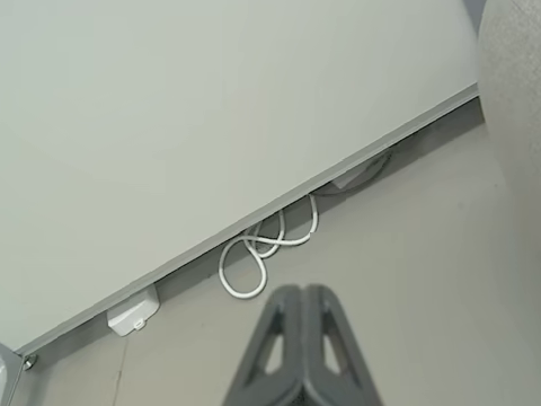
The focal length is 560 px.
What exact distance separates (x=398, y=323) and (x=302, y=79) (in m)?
0.34

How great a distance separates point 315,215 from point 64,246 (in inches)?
15.45

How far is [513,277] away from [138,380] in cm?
58.6

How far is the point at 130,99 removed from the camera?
748mm

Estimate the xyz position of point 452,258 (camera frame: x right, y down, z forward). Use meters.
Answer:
(0.229, 0.070, 0.682)

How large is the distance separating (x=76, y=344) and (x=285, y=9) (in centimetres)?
72.0

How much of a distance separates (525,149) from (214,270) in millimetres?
674

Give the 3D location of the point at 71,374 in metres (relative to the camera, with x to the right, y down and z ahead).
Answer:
(-0.358, 0.308, 0.979)

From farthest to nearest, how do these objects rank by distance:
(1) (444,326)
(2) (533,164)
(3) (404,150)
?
(3) (404,150) > (1) (444,326) > (2) (533,164)

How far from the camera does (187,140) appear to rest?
786mm

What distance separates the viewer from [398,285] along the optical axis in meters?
0.70

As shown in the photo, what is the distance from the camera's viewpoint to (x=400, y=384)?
59.5 centimetres

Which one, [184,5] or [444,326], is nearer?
[444,326]

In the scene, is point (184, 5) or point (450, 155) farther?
point (450, 155)

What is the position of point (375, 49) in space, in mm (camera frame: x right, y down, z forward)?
(137, -198, 738)

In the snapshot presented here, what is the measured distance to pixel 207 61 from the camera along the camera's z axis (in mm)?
727

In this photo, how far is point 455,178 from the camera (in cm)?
78.1

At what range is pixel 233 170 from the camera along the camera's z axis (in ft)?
2.69

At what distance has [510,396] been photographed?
517 mm

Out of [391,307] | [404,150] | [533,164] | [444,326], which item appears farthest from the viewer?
[404,150]

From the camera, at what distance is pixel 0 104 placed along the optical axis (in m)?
0.73

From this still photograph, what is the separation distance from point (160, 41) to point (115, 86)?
8.4cm

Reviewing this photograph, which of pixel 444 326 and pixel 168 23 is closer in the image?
pixel 444 326
